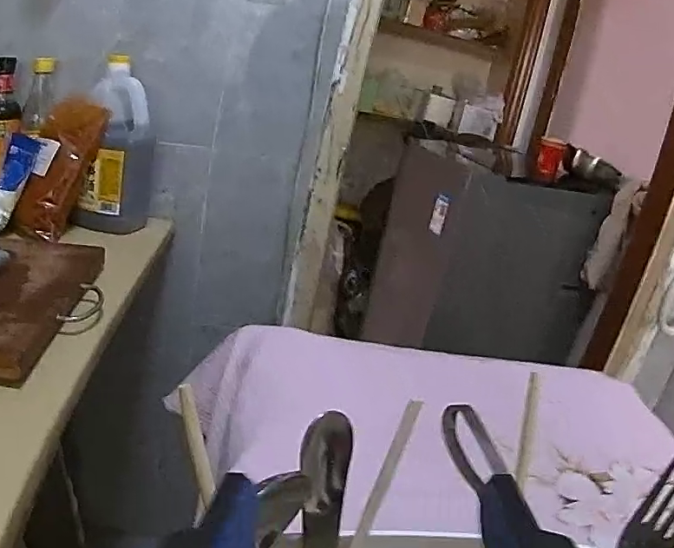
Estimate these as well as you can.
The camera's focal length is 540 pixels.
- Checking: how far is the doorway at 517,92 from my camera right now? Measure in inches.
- 76.2 inches.
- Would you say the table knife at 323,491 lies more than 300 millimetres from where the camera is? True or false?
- False.
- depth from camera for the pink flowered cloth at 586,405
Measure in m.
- 0.537 metres.
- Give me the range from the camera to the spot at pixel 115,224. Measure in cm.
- 70.6 centimetres.
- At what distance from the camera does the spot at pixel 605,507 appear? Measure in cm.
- 38.8 centimetres.
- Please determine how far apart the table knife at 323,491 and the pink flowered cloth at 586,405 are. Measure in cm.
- 47.2 centimetres.
